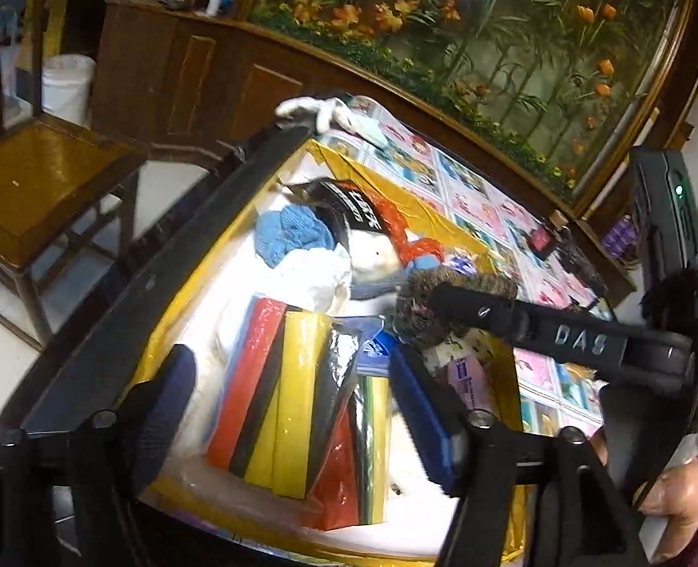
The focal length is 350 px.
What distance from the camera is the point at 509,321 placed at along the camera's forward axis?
13.2cm

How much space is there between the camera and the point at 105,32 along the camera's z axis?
0.91 m

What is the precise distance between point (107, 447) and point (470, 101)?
155.3cm

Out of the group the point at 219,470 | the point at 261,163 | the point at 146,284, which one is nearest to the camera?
the point at 219,470

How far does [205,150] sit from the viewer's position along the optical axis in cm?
143.7

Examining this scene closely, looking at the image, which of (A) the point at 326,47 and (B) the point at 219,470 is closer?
(B) the point at 219,470

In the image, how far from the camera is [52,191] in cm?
45.1

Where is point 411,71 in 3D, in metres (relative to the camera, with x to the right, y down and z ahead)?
(0.288, -0.850, 1.223)

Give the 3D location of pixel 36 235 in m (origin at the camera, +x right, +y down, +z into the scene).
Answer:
(-0.499, -0.070, 0.389)

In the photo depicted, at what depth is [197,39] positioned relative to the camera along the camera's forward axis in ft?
3.36

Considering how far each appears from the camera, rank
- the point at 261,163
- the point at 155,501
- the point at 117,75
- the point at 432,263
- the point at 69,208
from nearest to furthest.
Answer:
the point at 155,501 → the point at 432,263 → the point at 261,163 → the point at 69,208 → the point at 117,75

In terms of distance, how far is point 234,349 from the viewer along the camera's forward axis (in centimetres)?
13.9

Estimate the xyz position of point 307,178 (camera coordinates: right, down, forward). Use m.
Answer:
(-0.036, -0.096, 0.305)

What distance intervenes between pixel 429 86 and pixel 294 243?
1.34m

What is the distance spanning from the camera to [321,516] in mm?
126

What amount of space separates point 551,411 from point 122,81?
1710 millimetres

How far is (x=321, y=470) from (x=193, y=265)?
0.15m

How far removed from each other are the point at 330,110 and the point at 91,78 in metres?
1.48

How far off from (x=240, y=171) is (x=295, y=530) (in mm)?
297

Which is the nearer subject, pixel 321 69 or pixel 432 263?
pixel 432 263

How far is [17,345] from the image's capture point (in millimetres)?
555

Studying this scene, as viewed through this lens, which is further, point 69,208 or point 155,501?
point 69,208

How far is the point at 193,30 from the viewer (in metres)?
0.98
